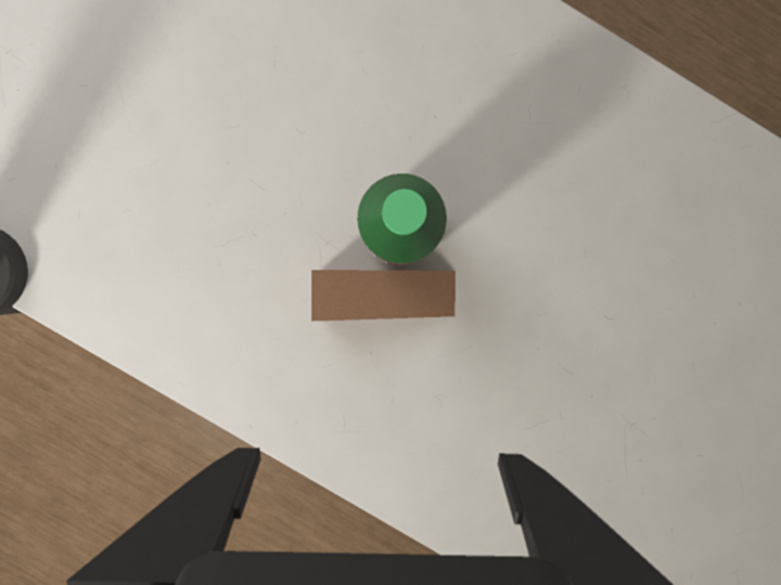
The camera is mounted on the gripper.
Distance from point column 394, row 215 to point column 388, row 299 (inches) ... 5.3
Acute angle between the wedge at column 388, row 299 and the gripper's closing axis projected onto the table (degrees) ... 1
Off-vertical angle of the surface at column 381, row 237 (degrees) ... 37
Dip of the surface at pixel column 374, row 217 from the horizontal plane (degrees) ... 53
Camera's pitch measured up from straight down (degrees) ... 2
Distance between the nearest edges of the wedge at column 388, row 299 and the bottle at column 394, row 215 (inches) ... 0.2
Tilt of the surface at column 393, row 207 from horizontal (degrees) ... 0
